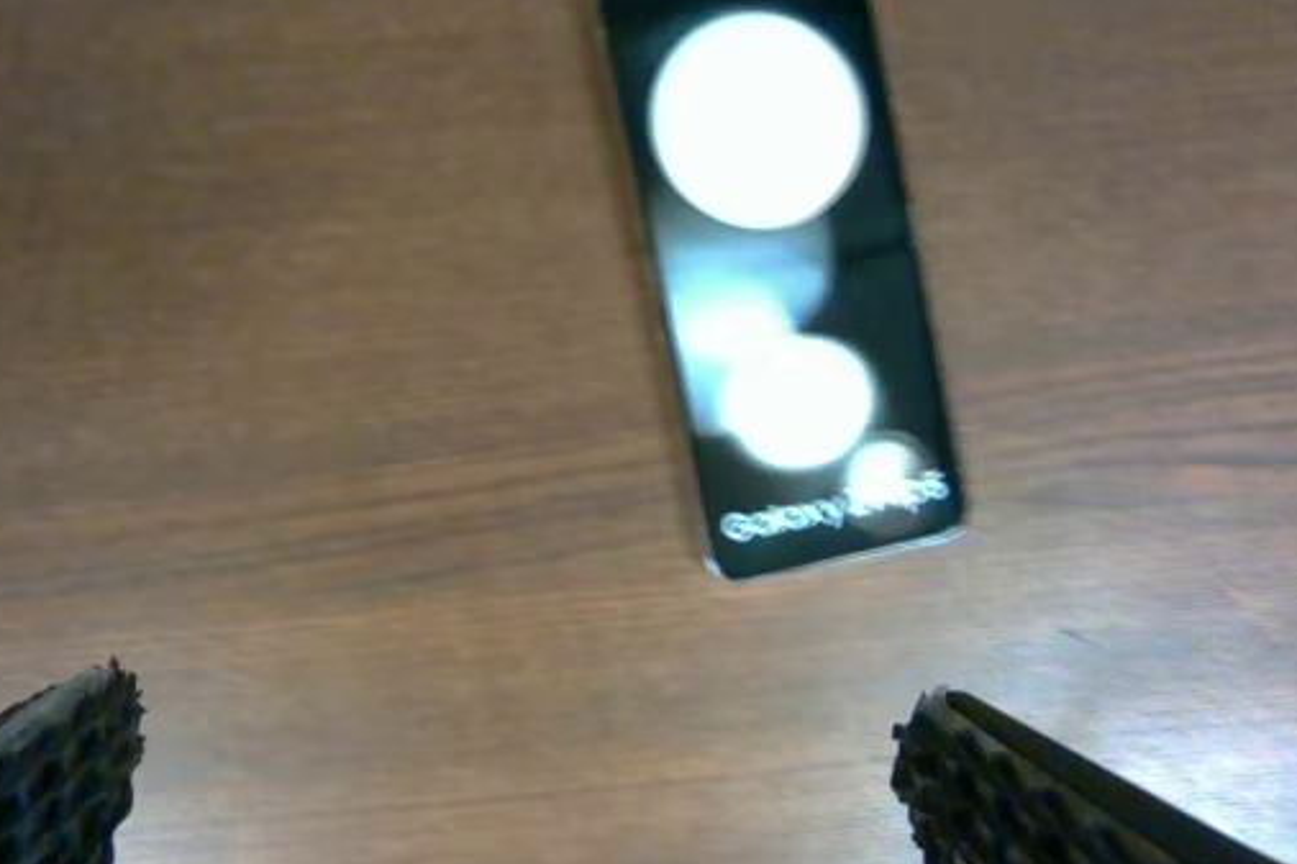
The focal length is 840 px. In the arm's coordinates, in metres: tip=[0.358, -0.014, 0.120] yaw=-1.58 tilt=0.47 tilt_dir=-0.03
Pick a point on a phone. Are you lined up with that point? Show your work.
Phone: at (744, 47)
Where the gripper would land: (528, 566)
Gap right in the image ≈ 0.056 m
Gap up in the image ≈ 0.139 m
Image right, in the arm's axes = (cos(yaw), sin(yaw)) = (cos(-1.58), sin(-1.58)) = (-0.009, -1.000)
Image up, in the arm's axes = (-sin(yaw), cos(yaw)) = (1.000, -0.009)
Move = gap right · image right + gap up · image up = 0.056 · (-0.009, -1.000) + 0.139 · (1.000, -0.009) = (0.138, -0.057) m
Target = tip + move = (0.358, -0.014) + (0.138, -0.057) = (0.496, -0.071) m
Length of the move = √(0.138² + (-0.057)²) = 0.149 m
Lined up (within 0.02 m)? 0.149 ≥ 0.02, so no
